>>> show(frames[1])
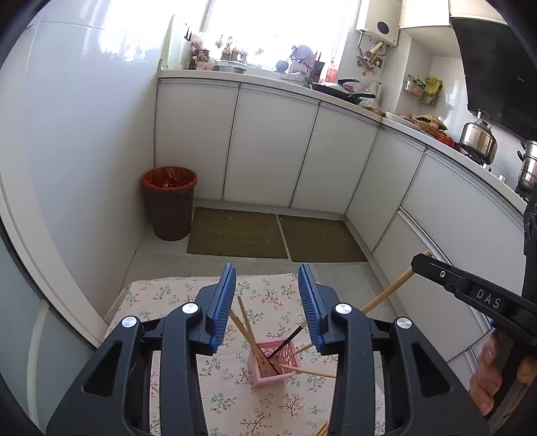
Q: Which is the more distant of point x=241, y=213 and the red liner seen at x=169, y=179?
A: Point x=241, y=213.
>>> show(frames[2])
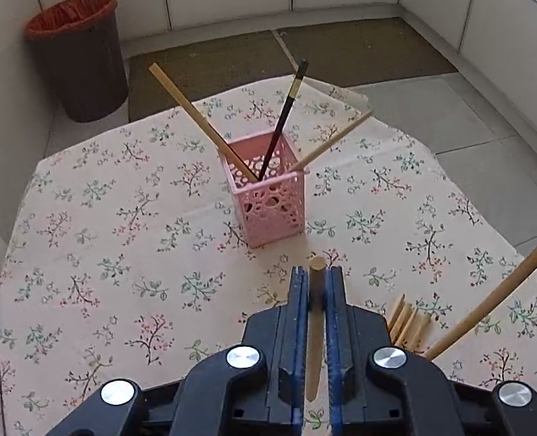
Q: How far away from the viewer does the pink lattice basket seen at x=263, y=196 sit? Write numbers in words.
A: Forty centimetres.
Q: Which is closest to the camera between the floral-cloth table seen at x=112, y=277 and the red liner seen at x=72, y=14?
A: The floral-cloth table.
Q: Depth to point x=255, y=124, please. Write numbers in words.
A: Fifty-seven centimetres.
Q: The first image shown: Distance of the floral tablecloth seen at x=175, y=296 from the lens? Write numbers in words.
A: Forty-five centimetres.
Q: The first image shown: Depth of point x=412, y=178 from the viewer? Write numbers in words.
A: Seventy-nine centimetres.
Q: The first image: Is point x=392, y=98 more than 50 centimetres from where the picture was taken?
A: Yes.
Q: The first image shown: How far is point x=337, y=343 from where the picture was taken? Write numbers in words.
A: Seven centimetres.
